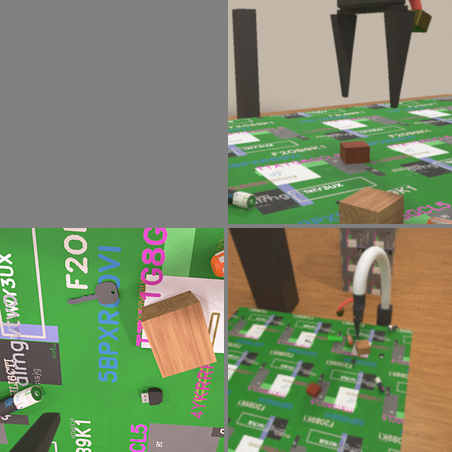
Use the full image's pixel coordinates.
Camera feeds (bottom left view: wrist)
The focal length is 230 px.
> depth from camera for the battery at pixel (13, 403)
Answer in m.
0.284m
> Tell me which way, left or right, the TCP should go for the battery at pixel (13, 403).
left
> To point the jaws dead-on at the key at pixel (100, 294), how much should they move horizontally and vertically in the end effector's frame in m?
left by 0.055m, then up by 0.025m
